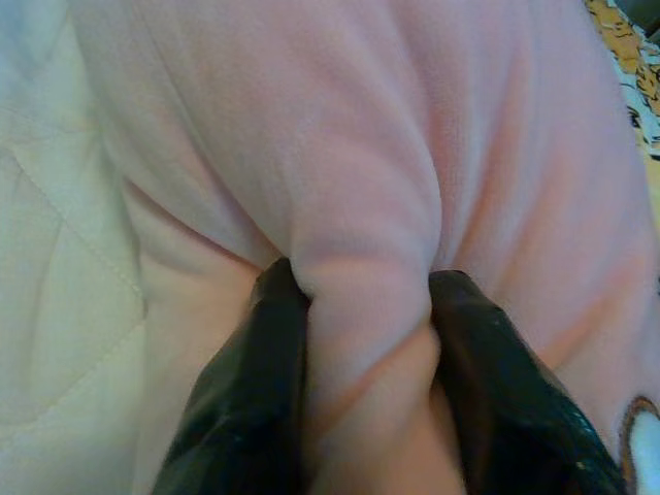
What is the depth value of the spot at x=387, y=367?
0.070 metres

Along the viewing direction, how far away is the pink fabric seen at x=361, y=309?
0.071 metres

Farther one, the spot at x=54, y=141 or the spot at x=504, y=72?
the spot at x=54, y=141

